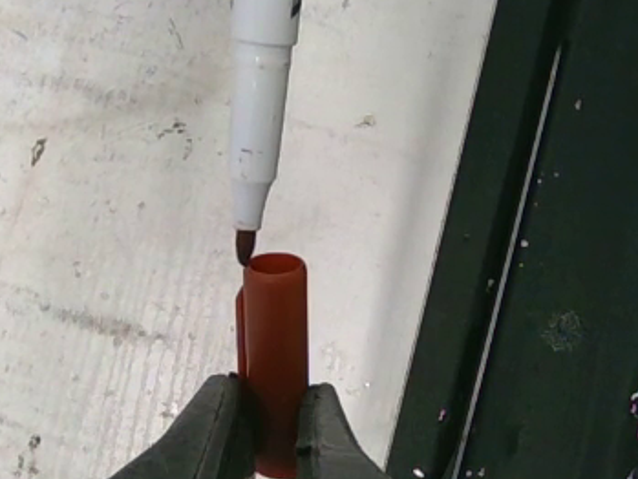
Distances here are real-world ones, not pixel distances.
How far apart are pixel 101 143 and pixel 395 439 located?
15.8cm

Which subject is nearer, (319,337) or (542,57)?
(319,337)

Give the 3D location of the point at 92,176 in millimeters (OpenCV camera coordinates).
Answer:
(-86, -24, 302)

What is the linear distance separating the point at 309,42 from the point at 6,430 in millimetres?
186

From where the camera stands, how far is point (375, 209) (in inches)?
11.84

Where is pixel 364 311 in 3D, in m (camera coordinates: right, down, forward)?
(0.017, 0.027, 0.294)

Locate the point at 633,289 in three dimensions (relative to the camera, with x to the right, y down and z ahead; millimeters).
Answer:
(117, 19, 295)

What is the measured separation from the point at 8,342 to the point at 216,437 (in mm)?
212

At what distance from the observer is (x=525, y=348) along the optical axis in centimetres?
29.3

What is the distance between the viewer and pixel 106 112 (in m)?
0.307

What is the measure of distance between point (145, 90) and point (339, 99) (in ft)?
0.244

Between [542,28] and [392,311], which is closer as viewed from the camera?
[392,311]

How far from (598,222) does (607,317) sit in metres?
0.036

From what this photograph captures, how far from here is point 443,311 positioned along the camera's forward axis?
29.6 centimetres

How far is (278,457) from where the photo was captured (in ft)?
0.441

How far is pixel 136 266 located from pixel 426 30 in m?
0.143

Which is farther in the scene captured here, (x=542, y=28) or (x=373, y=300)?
(x=542, y=28)

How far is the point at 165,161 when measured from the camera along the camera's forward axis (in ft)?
0.995

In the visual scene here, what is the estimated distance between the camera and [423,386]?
0.291 m

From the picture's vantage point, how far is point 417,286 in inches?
11.64

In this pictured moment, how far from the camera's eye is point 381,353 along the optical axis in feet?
0.955
